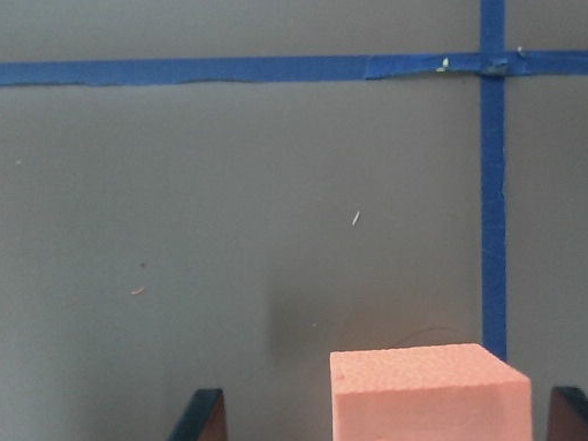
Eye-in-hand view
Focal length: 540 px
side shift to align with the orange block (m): right by 0.014
